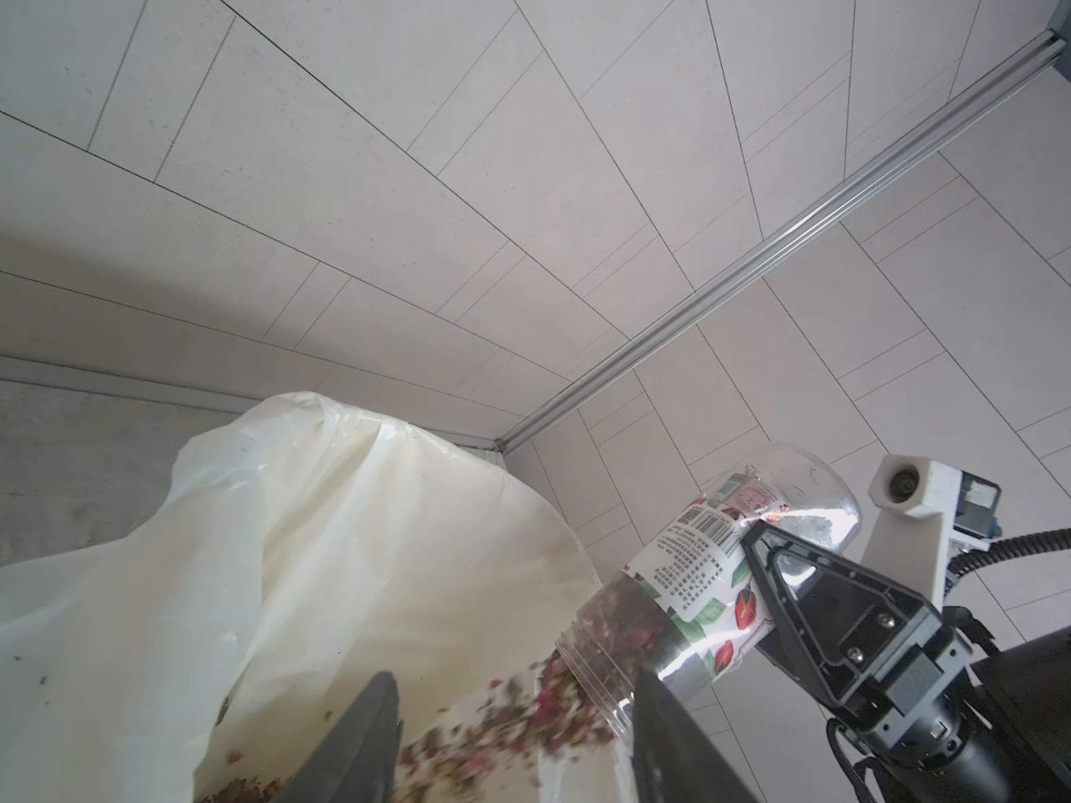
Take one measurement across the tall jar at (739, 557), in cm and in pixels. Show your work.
Actual size ≈ 18.4 cm
Opposite edges: (592, 700), (831, 469)
Size in the image = √((831 − 592)² + (700 − 469)²) = 332 px
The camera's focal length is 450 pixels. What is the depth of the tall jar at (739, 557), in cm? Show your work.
Depth = focal length × actual size ÷ size in the image = 450 × 18.4 ÷ 332 = 24.9 cm
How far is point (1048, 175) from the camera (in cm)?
56.2
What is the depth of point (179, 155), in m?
0.336
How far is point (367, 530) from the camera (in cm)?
27.4
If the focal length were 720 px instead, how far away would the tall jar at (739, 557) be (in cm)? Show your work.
Depth = focal length × actual size ÷ size in the image = 720 × 18.4 ÷ 332 = 39.9 cm
